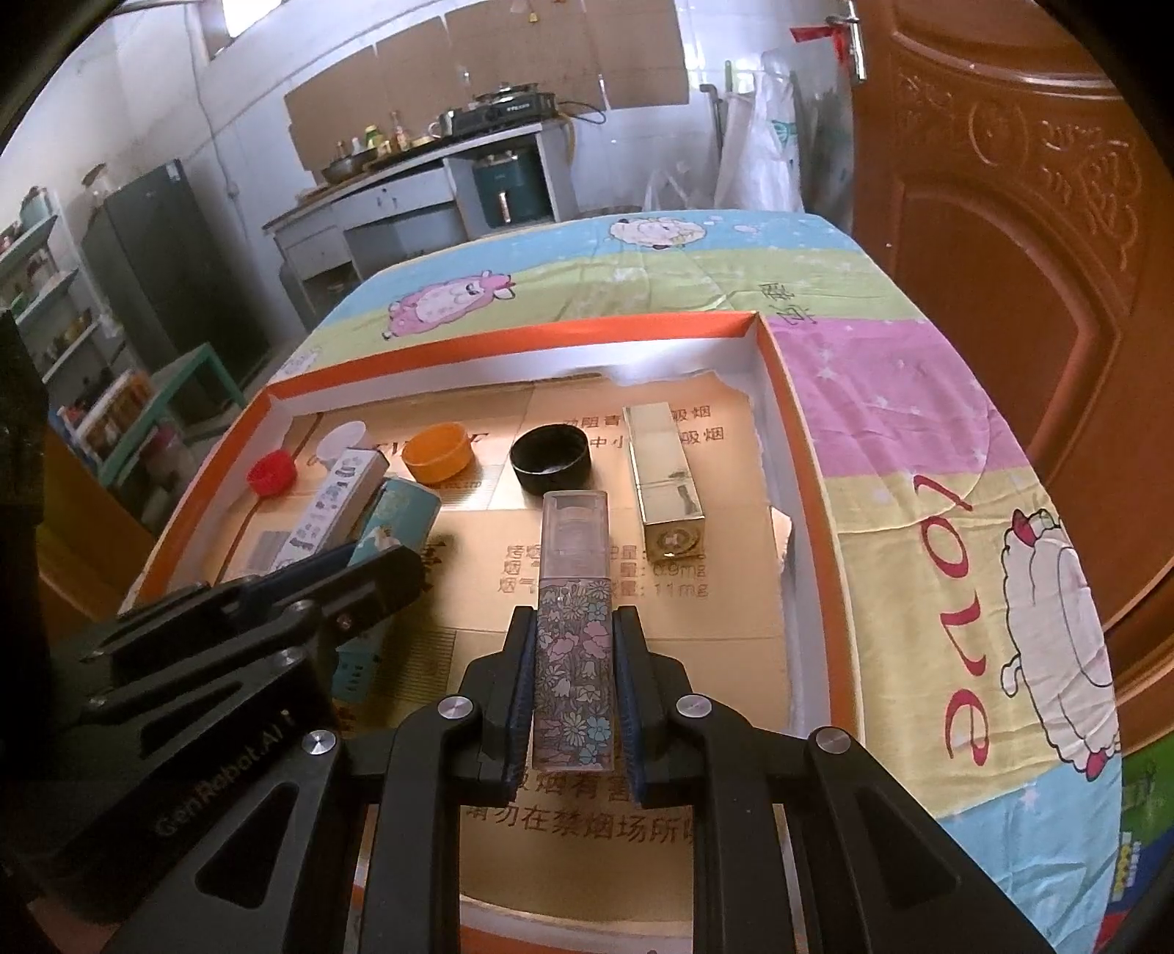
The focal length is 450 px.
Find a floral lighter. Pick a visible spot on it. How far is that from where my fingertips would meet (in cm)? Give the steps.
Where the fingertips would meet: at (583, 627), depth ~ 12.9 cm
Floral lighter: at (572, 664), depth ~ 10.8 cm
Forward = object depth - fingertip depth = 10.8 - 12.9 = -2.1 cm
Right of the fingertips ~ -0.3 cm
Down from the fingertips ~ 0.4 cm
Straight-line distance = sqrt(forward**2 + right**2 + down**2) = sqrt((-2.1)**2 + (-0.3)**2 + 0.4**2) = 2.2 cm
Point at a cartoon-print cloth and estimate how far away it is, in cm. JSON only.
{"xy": [894, 428], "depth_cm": 16.6}
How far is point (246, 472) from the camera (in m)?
0.23
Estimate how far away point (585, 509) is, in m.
0.14
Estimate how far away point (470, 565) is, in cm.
15.5
